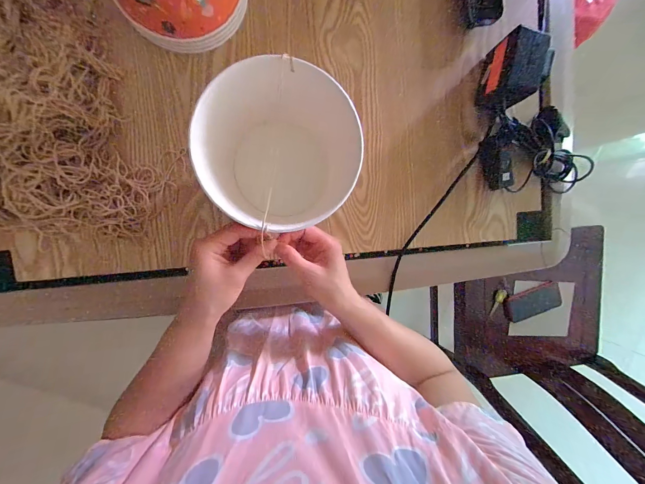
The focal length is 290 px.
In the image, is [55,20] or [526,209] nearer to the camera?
[55,20]

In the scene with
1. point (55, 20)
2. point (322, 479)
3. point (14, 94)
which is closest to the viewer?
point (322, 479)

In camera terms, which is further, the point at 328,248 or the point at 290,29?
the point at 290,29

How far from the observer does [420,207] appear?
42.8 cm

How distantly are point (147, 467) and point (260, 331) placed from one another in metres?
0.191

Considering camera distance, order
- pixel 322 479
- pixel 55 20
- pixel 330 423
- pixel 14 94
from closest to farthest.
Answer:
pixel 322 479
pixel 330 423
pixel 14 94
pixel 55 20

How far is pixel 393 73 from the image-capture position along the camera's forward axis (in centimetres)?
42.4

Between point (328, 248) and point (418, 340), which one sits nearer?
point (328, 248)

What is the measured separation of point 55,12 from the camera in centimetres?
34.4

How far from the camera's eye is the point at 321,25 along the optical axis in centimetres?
40.6

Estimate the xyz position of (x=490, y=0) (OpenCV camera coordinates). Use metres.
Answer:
(0.241, -0.347, 0.416)

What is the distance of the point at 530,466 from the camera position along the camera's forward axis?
0.241m

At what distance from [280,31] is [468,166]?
1.070 feet

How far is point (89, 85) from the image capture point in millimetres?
349

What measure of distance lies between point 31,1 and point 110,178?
21.6 centimetres

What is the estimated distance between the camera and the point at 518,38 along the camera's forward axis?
0.374 meters

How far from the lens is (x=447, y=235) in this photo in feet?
1.448

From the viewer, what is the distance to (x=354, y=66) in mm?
415

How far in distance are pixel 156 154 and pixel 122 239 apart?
0.399ft

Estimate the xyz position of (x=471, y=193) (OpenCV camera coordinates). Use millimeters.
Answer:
(227, -74, 441)

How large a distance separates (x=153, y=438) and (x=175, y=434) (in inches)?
0.93

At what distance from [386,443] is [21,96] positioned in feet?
1.668

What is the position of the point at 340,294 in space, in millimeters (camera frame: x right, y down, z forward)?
(21, 61, 335)
